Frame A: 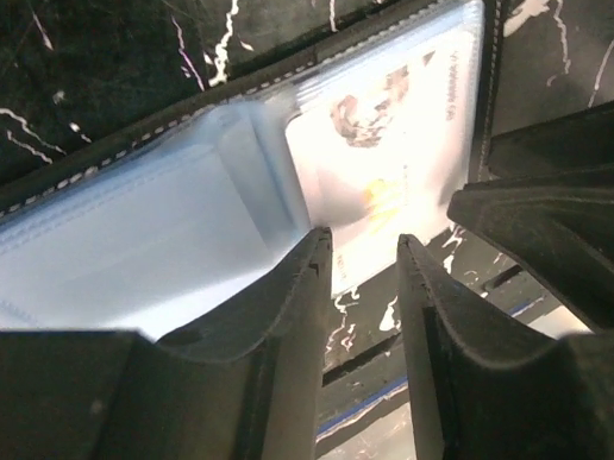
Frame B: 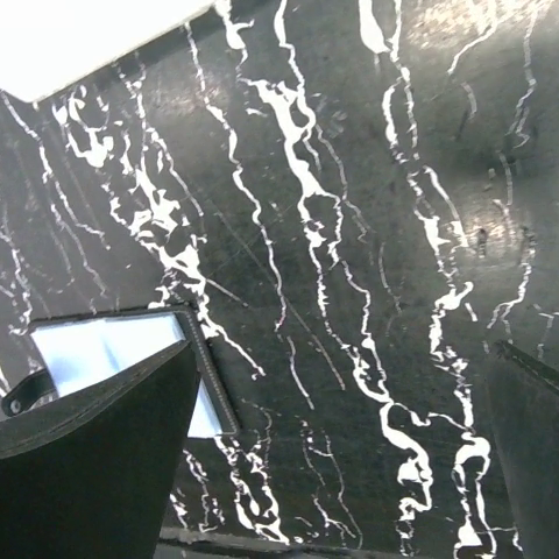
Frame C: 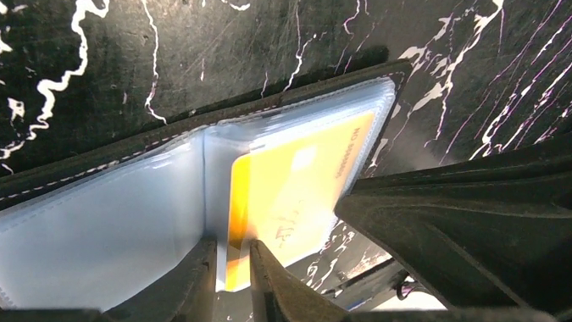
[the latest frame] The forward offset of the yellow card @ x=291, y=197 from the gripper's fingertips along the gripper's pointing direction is 0.9 centimetres.
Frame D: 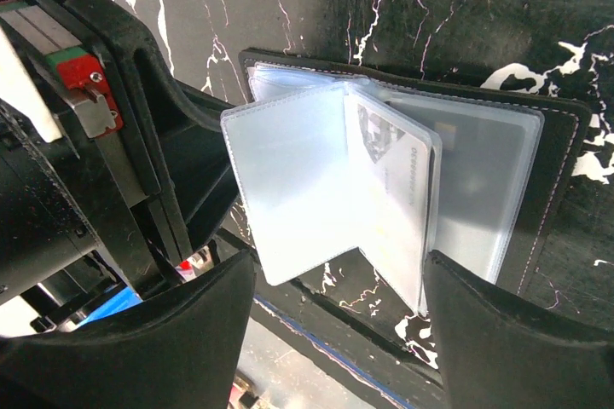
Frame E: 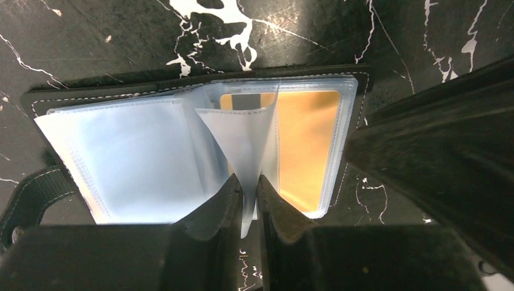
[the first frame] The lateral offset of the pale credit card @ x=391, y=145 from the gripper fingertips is 0.9 centimetres right.
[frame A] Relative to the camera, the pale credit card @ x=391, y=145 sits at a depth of 15.5 centimetres.
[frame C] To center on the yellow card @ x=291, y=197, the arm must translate right.
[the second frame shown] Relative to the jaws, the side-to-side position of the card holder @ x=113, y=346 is 15.5 centimetres left.
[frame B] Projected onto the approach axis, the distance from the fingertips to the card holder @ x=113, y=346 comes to 11.5 centimetres.
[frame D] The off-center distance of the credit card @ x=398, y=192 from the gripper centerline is 3.1 centimetres right.
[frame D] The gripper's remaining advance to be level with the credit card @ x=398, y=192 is 2.0 centimetres.
